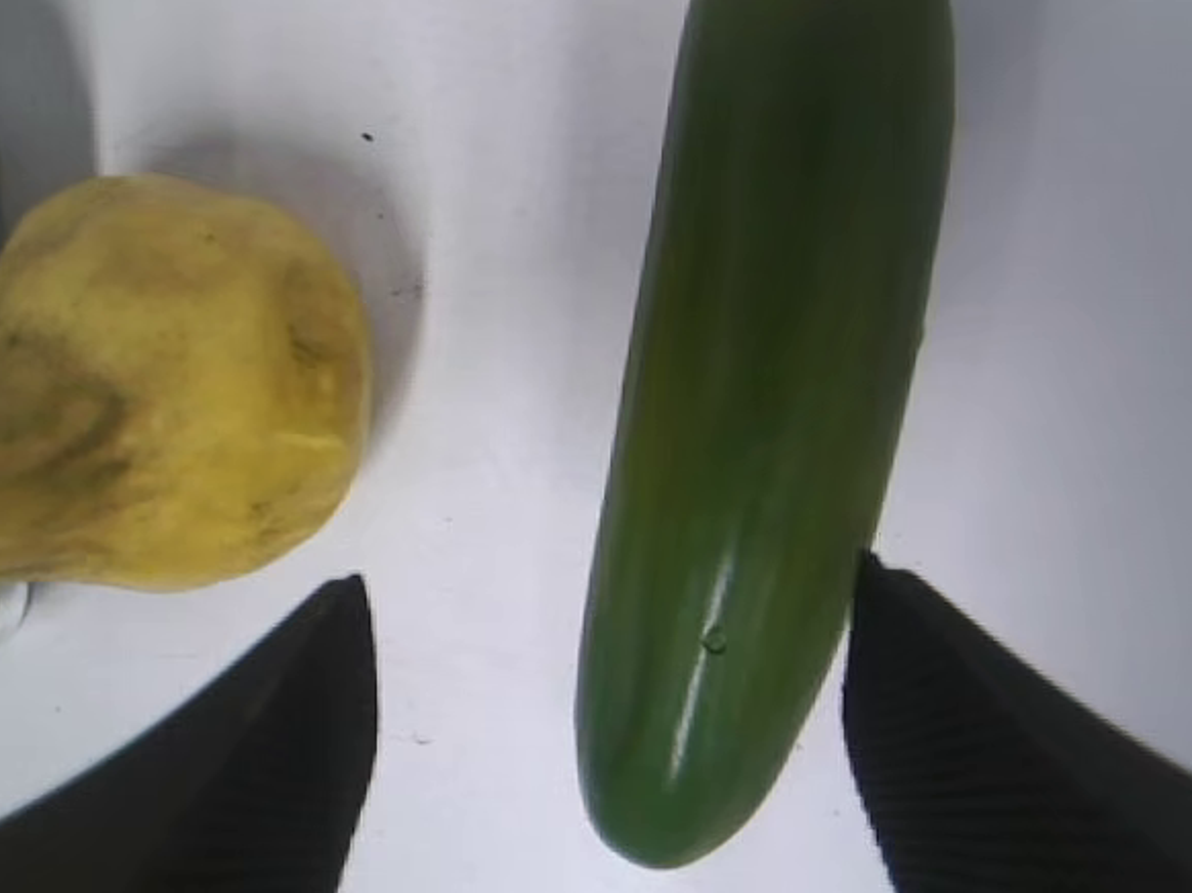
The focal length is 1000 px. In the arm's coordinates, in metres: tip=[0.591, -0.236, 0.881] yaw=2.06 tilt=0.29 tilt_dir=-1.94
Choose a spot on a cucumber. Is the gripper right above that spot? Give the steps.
Cucumber: at (771, 406)
Where the gripper would land: (659, 526)
Gap right in the image ≈ 0.018 m
Gap up in the image ≈ 0.020 m
Image right, in the arm's axes = (cos(yaw), sin(yaw)) = (cos(2.06), sin(2.06)) = (-0.470, 0.883)
Image up, in the arm's axes = (-sin(yaw), cos(yaw)) = (-0.883, -0.470)
Move = gap right × image right + gap up × image up = 0.018 × (-0.470, 0.883) + 0.020 × (-0.883, -0.470) = (-0.026, 0.006) m
Goal = tip + move = (0.591, -0.236) + (-0.026, 0.006) = (0.565, -0.230) m
Distance to move = √((-0.026)² + 0.006²) = 0.027 m
Lined up (within 0.02 m)? 0.027 ≥ 0.02, so no
